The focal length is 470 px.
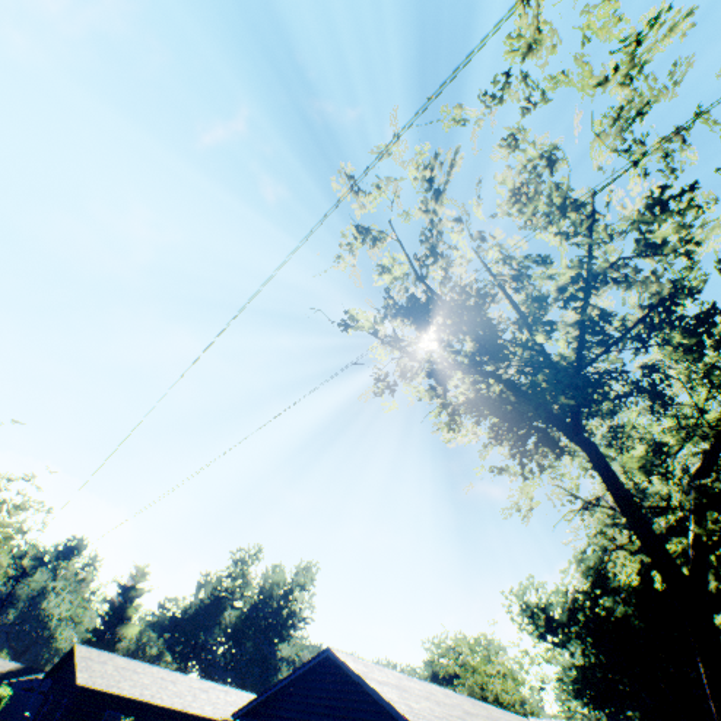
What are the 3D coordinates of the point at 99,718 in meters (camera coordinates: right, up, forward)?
(-16.26, -22.44, 28.80)

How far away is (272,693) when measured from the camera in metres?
16.7

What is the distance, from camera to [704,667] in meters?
7.91

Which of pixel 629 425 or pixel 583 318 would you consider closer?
pixel 583 318

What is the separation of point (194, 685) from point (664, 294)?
41815 millimetres

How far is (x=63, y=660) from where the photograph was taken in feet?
113

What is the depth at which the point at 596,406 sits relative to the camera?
44.1ft

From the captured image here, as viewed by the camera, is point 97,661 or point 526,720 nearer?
point 526,720

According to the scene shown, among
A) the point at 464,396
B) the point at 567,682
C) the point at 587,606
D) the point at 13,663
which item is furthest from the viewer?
the point at 13,663

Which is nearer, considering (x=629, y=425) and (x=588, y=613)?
(x=629, y=425)

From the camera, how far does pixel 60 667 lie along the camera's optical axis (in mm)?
35466

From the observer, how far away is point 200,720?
31.9 metres

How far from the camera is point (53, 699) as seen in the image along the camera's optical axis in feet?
107

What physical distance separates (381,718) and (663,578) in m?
8.82

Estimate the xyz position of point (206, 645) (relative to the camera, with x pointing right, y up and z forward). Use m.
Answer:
(-25.75, -47.95, 77.40)

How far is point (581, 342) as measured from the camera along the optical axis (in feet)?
34.2

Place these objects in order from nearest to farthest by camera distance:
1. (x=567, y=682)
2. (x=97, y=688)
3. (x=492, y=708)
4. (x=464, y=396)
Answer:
(x=464, y=396)
(x=492, y=708)
(x=97, y=688)
(x=567, y=682)

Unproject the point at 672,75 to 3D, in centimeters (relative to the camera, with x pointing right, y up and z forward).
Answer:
(603, 550, 911)

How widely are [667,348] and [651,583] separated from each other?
24536 mm

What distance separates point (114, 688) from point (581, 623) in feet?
101

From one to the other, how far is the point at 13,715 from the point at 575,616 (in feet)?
219

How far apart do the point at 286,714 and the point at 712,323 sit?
58.1ft

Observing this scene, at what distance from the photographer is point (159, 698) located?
30.7 meters
